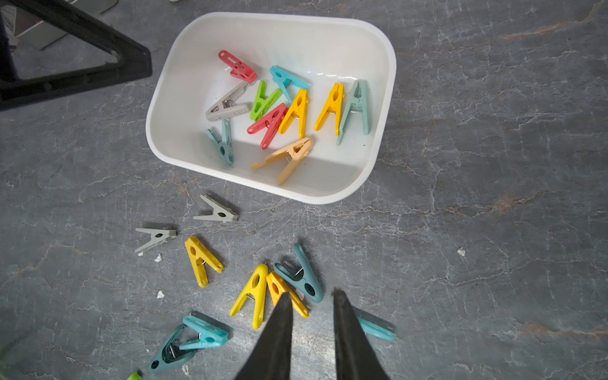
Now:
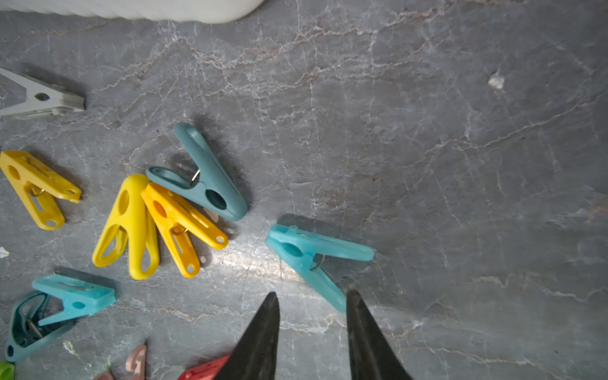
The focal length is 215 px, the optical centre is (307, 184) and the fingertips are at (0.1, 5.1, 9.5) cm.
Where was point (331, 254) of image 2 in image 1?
[369, 333]
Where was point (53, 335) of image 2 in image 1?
[187, 358]
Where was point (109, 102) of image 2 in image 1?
[252, 220]
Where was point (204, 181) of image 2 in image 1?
[305, 278]
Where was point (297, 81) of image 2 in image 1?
[358, 230]
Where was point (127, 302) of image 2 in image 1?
[234, 343]
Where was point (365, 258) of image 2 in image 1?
[389, 339]
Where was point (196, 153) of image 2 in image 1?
[303, 262]
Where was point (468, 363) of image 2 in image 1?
out of view
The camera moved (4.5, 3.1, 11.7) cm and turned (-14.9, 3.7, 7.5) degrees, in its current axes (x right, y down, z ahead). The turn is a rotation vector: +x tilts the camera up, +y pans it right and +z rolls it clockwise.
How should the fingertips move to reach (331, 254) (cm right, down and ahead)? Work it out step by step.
Match in image 1: (369, 333)
Lens distortion: small
Corrected for the turn = (369, 333) rotated by (14.9, -3.7, -7.5) degrees = (361, 253)
Parallax in x = 361 - 331 = 30 px
Pixels from centre = 361 - 307 = 54 px
Depth = (focal length * move right - pixels from centre * move ahead) / parallax = (215 * 4.5 - 54 * 11.7) / 30 = (967.5 - 631.8) / 30 = 335.7 / 30 = 11.2 cm
Right of the camera: about 1.2 cm
Down from the camera: about 3.4 cm
From the fingertips = (right, down, depth) - fingertips = (1.2, 3.4, 11.2) - (0.1, 5.1, 9.5) = (1.1, -1.7, 1.7) cm
Is that point where the fingertips would close? no
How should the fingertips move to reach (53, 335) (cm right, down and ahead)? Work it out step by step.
Match in image 1: (187, 358)
Lens distortion: small
Corrected for the turn = (187, 358) rotated by (14.9, -3.7, -7.5) degrees = (207, 296)
Parallax in x = 207 - 53 = 154 px
Pixels from centre = 207 - 307 = -100 px
Depth = (focal length * move right - pixels from centre * move ahead) / parallax = (215 * 4.5 - (-100) * 11.7) / 154 = (967.5 - (-1170)) / 154 = 2137.5 / 154 = 13.9 cm
Right of the camera: about -16.5 cm
Down from the camera: about 9.1 cm
From the fingertips = (right, down, depth) - fingertips = (-16.5, 9.1, 13.9) - (0.1, 5.1, 9.5) = (-16.6, 4.0, 4.4) cm
Is that point where the fingertips would close? no
